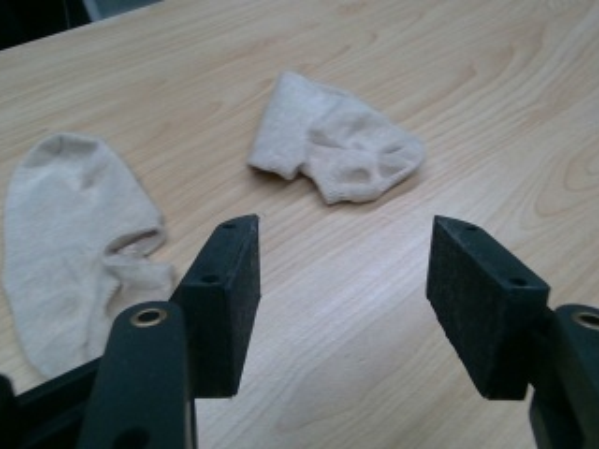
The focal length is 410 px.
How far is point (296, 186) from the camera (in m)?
0.249
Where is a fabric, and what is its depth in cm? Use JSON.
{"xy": [85, 232], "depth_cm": 22.9}
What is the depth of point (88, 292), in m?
0.199
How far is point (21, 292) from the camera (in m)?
0.202
